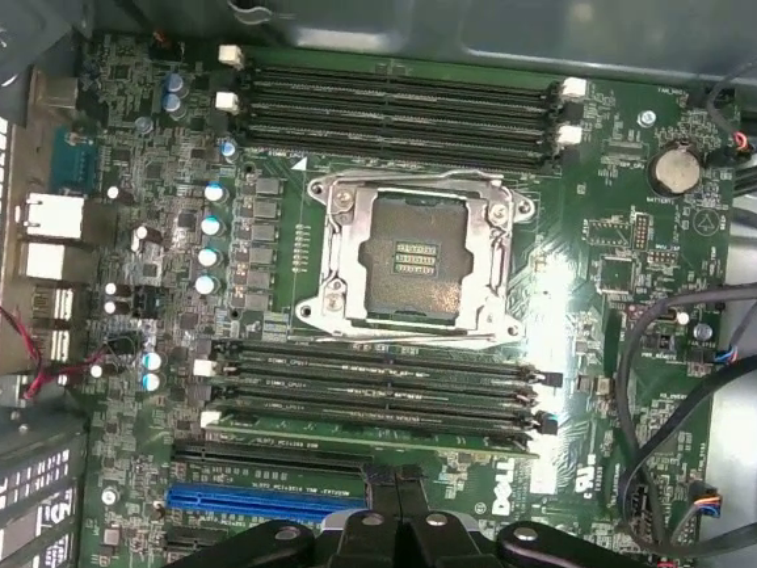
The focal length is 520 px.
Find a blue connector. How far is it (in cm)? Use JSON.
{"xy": [204, 497], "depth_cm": 22.9}
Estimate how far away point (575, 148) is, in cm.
22.2
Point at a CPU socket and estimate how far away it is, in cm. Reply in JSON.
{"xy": [416, 256], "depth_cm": 23.4}
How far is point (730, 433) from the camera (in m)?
0.249
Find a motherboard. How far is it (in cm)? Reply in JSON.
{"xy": [378, 259], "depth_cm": 23.3}
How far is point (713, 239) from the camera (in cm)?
23.7
